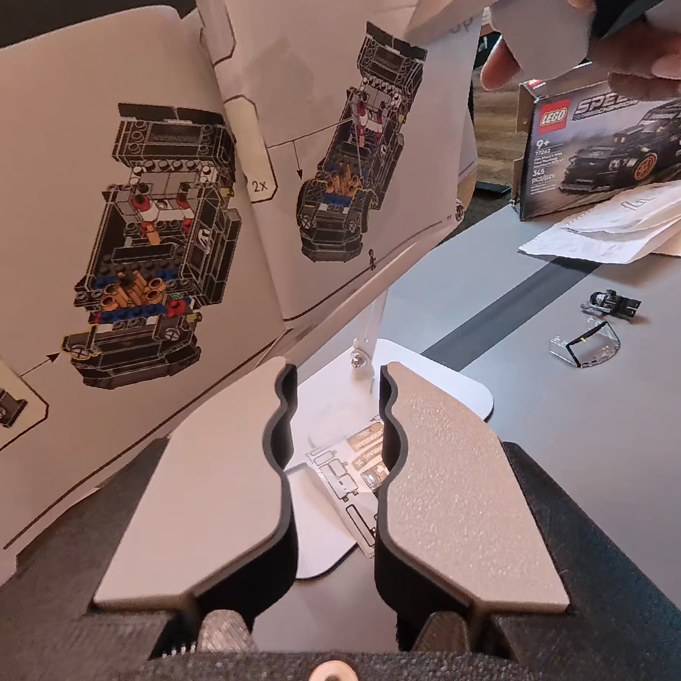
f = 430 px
Question: the grey counter near (x=657, y=438) or the surface at (x=201, y=194) nearer to camera
Answer: the surface at (x=201, y=194)

Question: Is the surface at (x=107, y=298) more than 10 in from where the picture was taken? Reply YES or NO.
Answer: NO

Question: hey which is further back, the surface at (x=491, y=199) or the surface at (x=43, y=135)
Answer: the surface at (x=491, y=199)

Question: Distance between the grey counter near (x=657, y=438) and the surface at (x=201, y=194) please
Answer in inches.
Answer: ~12.9 in

Question: Checking: how far is the surface at (x=661, y=34) from my camera right now in inches?
Answer: ~7.8 in

